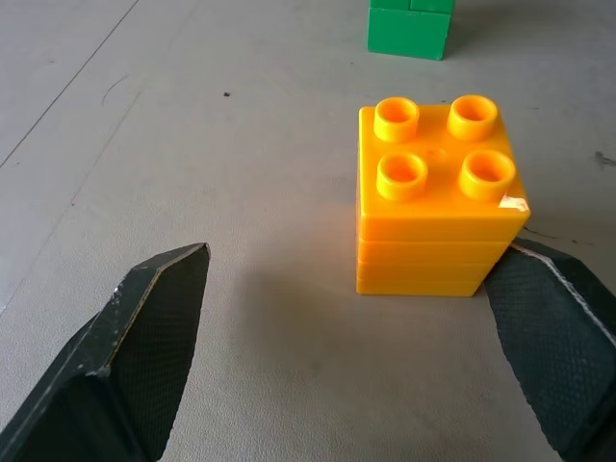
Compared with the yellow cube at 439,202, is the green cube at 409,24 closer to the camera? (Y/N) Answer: N.
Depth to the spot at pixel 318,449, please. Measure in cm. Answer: Depth: 8.0 centimetres.
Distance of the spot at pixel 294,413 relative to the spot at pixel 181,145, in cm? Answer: roughly 9.6 centimetres
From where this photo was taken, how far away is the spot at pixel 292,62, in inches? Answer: I'd estimate 6.1 inches.
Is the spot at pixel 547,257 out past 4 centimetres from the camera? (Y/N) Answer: Y.
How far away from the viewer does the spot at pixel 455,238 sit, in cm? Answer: Looks like 7.7 centimetres.
